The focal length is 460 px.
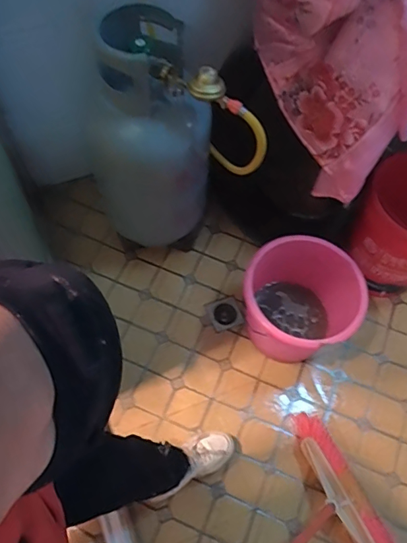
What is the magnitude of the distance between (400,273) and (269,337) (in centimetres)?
49.0

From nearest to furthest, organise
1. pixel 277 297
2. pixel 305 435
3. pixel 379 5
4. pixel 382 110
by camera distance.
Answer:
1. pixel 379 5
2. pixel 382 110
3. pixel 305 435
4. pixel 277 297

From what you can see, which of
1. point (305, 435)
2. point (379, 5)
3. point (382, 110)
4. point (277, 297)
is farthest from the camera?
point (277, 297)

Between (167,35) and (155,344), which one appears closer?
(167,35)

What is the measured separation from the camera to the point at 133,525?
1174mm

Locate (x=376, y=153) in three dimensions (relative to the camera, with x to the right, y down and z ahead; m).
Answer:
(0.421, -0.288, 1.117)

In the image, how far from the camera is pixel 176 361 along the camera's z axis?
1.390m

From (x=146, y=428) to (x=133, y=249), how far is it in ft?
2.024

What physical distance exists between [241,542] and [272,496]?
136 mm

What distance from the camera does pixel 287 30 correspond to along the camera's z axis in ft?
3.691

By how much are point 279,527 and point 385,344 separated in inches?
25.04

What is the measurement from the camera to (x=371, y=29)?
3.100 feet

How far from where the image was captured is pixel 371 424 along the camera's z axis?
134.8cm

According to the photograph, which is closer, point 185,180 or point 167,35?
point 167,35

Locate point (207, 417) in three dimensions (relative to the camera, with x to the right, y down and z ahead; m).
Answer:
(0.011, 0.425, 1.337)

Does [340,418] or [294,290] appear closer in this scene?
[340,418]

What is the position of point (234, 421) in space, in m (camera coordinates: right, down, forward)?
(0.090, 0.436, 1.341)

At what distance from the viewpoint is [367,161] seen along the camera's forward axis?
3.676 feet

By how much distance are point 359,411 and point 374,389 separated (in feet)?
0.303

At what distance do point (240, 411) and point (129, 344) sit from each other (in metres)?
0.383

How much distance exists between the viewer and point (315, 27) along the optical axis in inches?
38.99

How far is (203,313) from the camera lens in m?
1.489

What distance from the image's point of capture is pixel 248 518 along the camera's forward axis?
1.214 metres
